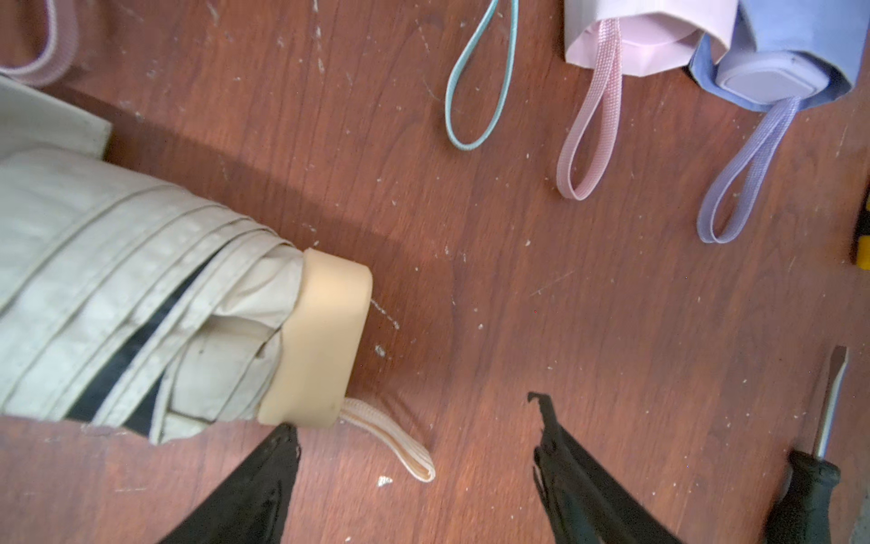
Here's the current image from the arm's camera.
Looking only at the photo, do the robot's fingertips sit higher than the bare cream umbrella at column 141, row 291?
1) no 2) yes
1
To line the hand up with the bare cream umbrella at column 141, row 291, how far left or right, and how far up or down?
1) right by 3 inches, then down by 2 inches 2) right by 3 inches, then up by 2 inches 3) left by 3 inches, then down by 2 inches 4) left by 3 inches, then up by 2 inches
4
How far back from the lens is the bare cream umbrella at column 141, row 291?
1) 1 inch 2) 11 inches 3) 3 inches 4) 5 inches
3
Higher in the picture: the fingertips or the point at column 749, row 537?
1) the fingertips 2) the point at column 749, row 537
1
